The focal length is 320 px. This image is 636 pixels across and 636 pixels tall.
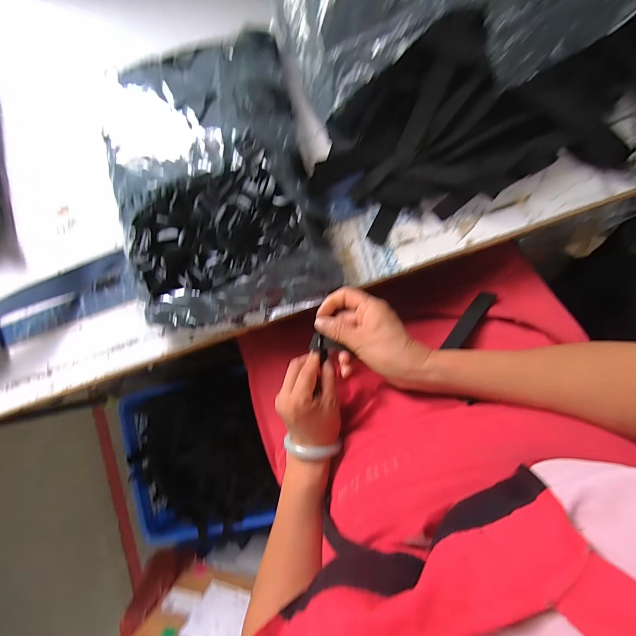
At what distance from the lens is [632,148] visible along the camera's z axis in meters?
0.353

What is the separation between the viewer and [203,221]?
0.416 metres

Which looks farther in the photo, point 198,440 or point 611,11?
point 198,440

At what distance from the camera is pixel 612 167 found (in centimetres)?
37.1

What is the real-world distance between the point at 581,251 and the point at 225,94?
2.324 ft

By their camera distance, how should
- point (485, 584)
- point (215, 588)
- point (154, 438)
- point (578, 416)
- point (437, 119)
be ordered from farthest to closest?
point (154, 438) → point (215, 588) → point (437, 119) → point (578, 416) → point (485, 584)

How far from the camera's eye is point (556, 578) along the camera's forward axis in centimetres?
15.9

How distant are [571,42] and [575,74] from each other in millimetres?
61

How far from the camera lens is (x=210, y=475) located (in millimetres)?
827

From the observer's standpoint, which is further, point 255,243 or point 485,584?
point 255,243

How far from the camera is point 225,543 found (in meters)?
0.914

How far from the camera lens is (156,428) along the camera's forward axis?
911 millimetres

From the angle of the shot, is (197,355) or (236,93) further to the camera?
(197,355)

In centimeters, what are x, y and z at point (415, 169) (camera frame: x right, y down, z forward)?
(11.6, -17.6, 37.9)

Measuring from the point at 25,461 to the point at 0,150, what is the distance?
1604 mm

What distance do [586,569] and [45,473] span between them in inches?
84.49

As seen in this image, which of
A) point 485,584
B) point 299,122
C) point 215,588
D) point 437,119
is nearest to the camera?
point 485,584

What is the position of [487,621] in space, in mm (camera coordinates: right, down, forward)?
(88, 158, 166)

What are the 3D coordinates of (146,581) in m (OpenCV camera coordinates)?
(-0.472, 0.724, 0.879)

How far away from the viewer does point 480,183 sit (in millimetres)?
369

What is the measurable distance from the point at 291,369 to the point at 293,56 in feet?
1.293

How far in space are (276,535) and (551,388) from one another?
0.327m

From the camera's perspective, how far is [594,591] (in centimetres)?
14.9
